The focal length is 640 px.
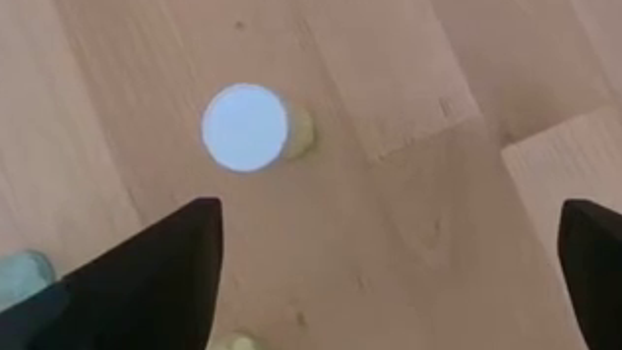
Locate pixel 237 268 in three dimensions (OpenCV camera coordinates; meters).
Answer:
(-0.028, 0.036, 0.256)

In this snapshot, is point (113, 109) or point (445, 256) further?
point (113, 109)

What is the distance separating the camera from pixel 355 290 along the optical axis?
0.815 ft

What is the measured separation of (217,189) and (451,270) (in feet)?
0.315

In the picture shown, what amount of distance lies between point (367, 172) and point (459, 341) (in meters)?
0.072

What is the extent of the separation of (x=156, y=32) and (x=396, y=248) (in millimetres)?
129

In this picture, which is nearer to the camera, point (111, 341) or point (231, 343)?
point (111, 341)

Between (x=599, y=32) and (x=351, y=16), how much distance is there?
0.306 ft

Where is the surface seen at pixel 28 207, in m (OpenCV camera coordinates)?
(-0.116, 0.013, 0.271)

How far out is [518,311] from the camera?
0.238 metres

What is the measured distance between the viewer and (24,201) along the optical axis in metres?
0.271

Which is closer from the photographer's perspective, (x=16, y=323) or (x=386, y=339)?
(x=16, y=323)

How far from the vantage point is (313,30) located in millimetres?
247

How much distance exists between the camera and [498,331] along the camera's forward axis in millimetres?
240

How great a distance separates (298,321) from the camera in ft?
0.830

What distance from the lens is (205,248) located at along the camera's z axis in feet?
0.311

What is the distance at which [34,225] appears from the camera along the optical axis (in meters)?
0.271

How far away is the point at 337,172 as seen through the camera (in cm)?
24.7

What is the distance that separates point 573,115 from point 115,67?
0.181 metres

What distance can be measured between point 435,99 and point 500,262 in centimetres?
6.6

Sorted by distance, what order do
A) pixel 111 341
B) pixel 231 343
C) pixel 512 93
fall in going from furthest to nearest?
1. pixel 231 343
2. pixel 512 93
3. pixel 111 341

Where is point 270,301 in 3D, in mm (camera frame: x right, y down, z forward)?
(-15, 49, 254)

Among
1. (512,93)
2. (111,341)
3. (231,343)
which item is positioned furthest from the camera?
(231,343)
